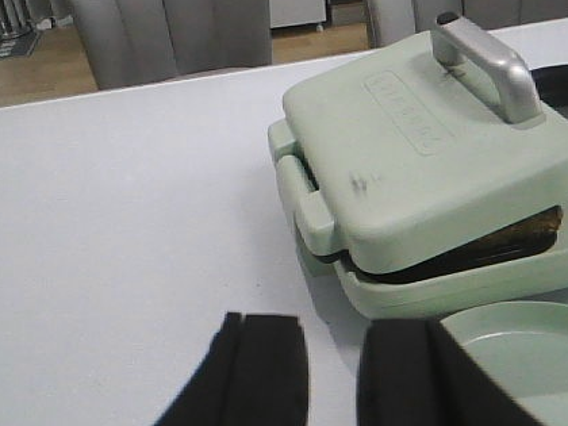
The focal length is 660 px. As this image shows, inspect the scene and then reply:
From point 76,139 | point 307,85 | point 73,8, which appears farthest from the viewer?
point 73,8

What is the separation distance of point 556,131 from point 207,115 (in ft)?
1.600

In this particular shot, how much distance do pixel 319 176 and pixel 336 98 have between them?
0.336 feet

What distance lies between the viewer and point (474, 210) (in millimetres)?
392

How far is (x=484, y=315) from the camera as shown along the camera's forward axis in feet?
1.411

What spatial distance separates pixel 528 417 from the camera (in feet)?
0.265

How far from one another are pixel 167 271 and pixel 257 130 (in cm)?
25.9

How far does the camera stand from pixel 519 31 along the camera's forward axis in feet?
3.084

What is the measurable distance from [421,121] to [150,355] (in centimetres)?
25.1

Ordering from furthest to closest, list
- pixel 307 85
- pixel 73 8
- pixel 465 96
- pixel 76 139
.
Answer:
pixel 73 8 > pixel 76 139 > pixel 307 85 > pixel 465 96

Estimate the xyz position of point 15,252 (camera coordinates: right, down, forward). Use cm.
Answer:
(-23.3, 3.4, 60.5)

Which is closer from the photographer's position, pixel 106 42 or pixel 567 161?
pixel 567 161

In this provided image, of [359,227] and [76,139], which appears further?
[76,139]

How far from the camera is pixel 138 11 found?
1.655 meters

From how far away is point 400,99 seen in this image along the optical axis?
19.72 inches

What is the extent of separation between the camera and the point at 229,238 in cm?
58.2

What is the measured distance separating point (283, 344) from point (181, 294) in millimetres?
434

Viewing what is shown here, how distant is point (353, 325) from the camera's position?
0.469 m

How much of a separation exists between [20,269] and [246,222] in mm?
191

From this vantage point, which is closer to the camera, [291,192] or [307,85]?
[291,192]

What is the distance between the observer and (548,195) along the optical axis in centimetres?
39.4

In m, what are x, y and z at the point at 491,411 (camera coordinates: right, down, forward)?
(0.026, 0.025, 0.082)

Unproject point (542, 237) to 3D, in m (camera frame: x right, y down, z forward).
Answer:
(0.172, 0.016, 0.430)
